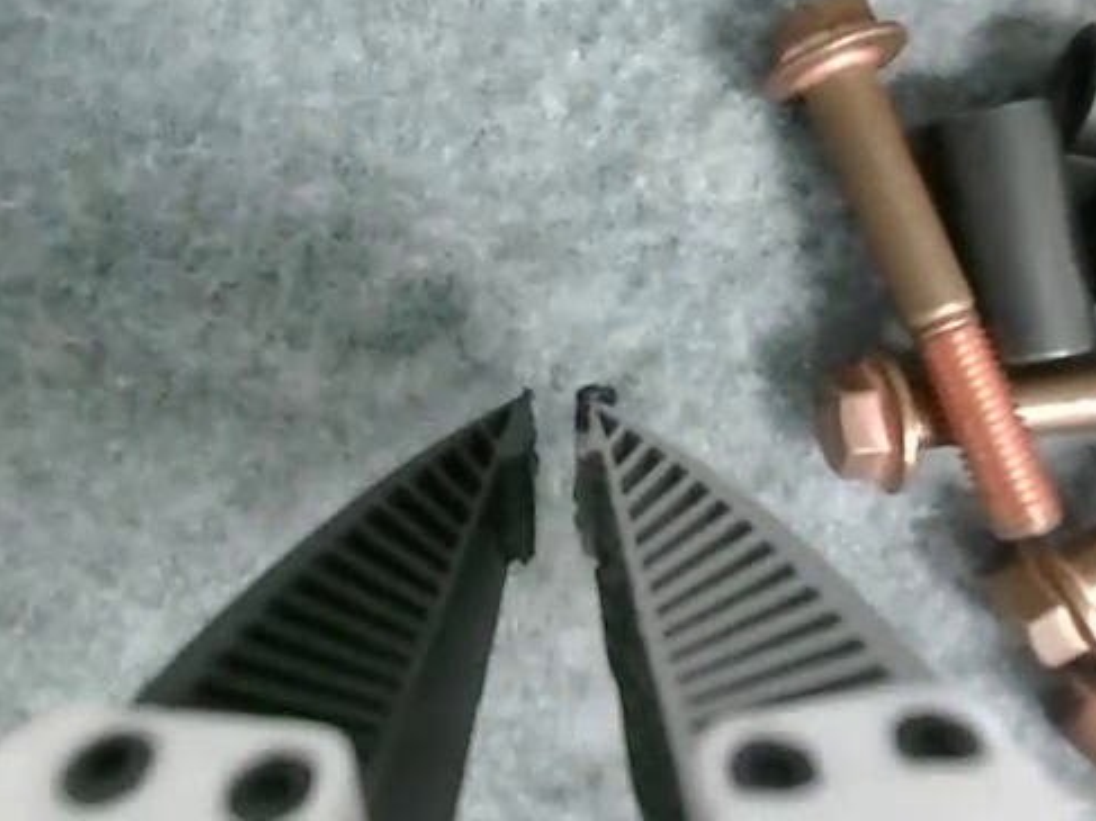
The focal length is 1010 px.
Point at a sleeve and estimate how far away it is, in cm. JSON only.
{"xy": [1011, 226], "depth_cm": 13.5}
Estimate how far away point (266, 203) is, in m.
0.157
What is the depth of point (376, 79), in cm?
15.6
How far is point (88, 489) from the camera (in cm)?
15.7
